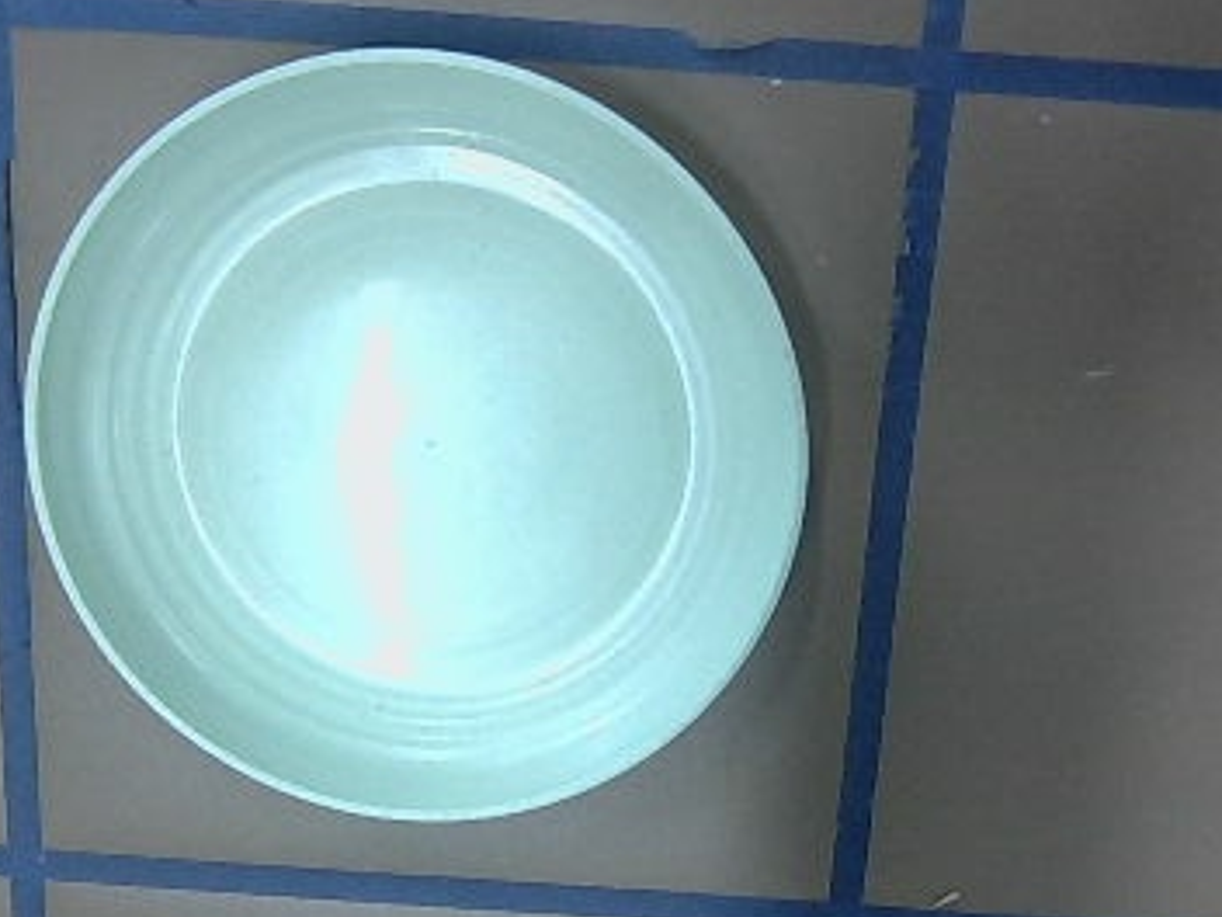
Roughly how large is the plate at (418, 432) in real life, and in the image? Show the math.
Real size ≈ 19.7 cm
Edges: (26, 434), (803, 434)
Apparent size = 803 - 26 = 777 px
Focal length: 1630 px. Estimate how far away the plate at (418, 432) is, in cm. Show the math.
Distance = focal length × real size / apparent size = 1630 × 19.7 / 777 = 41.3 cm
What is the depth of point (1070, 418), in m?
0.43
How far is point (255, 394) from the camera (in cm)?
42.3
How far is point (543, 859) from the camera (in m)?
0.47
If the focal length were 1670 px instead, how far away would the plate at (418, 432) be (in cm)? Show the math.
Distance = focal length × real size / apparent size = 1670 × 19.7 / 777 = 42.3 cm
